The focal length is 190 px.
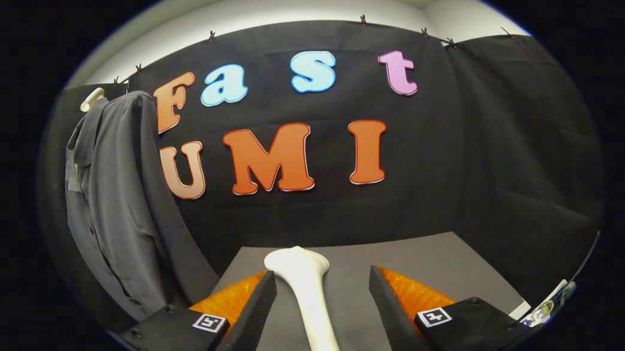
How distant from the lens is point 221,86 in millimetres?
746

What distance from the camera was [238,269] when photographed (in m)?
0.355

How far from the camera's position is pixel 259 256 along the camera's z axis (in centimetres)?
40.9

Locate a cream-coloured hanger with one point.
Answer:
(90, 98)

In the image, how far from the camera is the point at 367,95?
813 millimetres

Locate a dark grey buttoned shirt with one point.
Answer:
[111,198]

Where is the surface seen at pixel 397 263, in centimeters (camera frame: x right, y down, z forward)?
(17.1, 20.1, 32.2)

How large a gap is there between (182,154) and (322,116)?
69.0cm

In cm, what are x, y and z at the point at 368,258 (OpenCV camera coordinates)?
(11.8, 20.2, 36.2)

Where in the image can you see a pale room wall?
(316, 6)

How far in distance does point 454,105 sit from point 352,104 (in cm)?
62.6

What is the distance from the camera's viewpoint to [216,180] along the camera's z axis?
0.806 m

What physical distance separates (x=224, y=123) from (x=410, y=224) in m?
1.108

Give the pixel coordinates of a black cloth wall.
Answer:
(502, 168)

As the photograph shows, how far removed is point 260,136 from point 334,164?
1.143 feet

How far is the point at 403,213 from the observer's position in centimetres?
92.1

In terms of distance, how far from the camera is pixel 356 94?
810mm

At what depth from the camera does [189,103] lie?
2.428 ft
